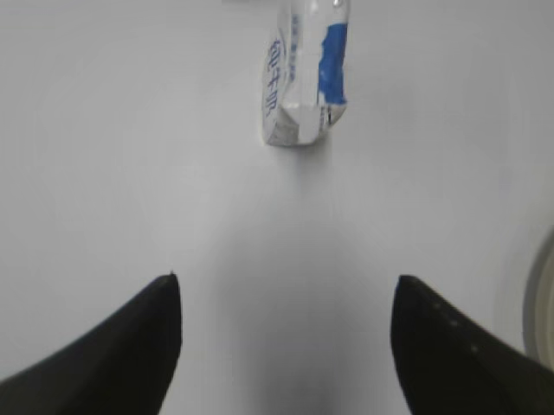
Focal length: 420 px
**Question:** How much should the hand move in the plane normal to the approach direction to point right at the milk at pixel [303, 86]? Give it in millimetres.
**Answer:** Right: 9 millimetres and up: 50 millimetres.

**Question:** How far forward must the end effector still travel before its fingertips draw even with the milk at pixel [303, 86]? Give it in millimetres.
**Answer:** 112 millimetres.

